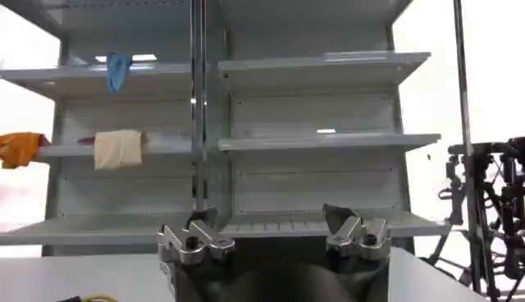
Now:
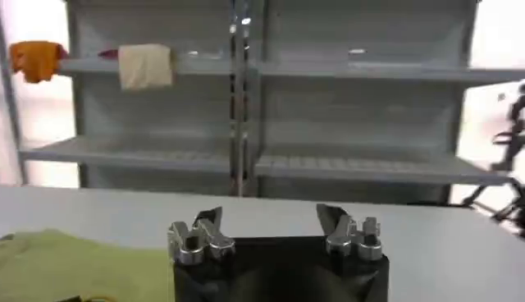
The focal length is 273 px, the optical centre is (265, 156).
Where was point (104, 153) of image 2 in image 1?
[71, 232]
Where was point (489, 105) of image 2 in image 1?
[427, 165]
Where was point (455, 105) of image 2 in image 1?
[401, 167]
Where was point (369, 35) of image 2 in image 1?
[317, 115]
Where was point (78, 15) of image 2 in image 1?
[65, 111]
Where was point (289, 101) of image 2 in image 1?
[254, 173]
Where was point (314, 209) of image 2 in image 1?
hidden
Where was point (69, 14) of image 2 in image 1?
[56, 111]
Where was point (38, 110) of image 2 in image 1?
[10, 197]
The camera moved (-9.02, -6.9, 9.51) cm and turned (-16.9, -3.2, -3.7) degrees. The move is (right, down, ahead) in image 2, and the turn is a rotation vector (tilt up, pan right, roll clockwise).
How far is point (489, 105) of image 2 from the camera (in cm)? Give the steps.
Match in image 1: (427, 165)
Lens distortion: small
Without the rotation = (427, 165) rotated by (16.9, 3.2, 3.7) degrees = (455, 94)
Disparity in x = 455 − 489 = -34 px
Pixels from centre = 455 − 265 = 190 px
Depth = (focal length × move right − pixels from centre × move ahead) ÷ disparity = (273 × (-9.02) − 190 × 9.51) ÷ (-34) = (-2462.46 − 1806.9) ÷ (-34) = -4269.36 ÷ (-34) = 125.6 cm
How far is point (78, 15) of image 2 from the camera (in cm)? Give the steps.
Match in image 1: (65, 111)
Lens distortion: small
Without the rotation = (65, 111) rotated by (16.9, 3.2, 3.7) degrees = (74, 11)
Disparity in x = 74 − 78 = -4 px, too small to triangulate
Estimated depth ≈ 134.9 cm
